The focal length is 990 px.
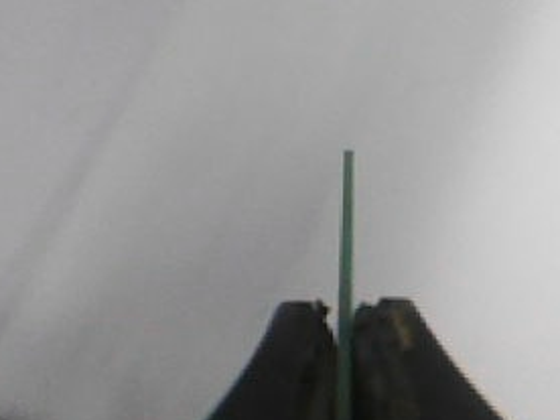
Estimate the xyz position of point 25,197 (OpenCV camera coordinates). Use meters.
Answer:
(-0.078, -0.004, 0.312)

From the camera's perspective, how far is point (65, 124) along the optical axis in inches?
12.44

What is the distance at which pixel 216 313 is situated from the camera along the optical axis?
0.944 ft

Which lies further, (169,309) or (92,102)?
(92,102)

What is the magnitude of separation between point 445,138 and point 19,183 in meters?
0.132

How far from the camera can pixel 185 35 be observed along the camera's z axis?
315 millimetres

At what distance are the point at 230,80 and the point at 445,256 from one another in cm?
8.7

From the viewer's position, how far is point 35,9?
1.084 ft

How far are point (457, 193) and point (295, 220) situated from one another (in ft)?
0.156

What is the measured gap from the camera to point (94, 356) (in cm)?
29.2

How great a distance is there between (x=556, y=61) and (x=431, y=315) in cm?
8.3

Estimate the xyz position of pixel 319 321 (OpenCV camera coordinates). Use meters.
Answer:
(0.005, 0.013, 0.118)

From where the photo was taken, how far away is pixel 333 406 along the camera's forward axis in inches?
4.19

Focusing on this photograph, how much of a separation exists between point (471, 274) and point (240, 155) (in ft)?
0.255

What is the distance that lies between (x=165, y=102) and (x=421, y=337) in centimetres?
21.1

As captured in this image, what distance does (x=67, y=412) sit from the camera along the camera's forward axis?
0.949ft

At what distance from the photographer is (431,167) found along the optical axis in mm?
284

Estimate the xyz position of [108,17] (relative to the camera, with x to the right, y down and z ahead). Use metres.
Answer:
(-0.055, -0.063, 0.323)

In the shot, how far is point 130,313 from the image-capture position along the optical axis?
0.963 feet
